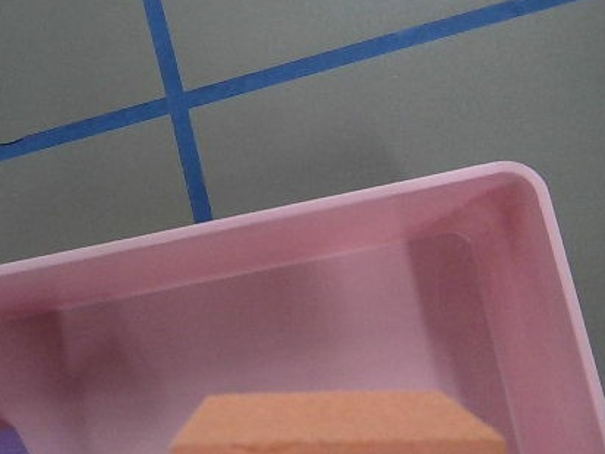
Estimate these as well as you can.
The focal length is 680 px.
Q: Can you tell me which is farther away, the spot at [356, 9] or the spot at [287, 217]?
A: The spot at [356, 9]
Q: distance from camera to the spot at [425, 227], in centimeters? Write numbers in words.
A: Thirty-two centimetres
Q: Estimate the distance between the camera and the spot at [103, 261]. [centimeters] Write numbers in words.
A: Twenty-six centimetres
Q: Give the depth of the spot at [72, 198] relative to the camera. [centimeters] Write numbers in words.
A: Thirty-six centimetres
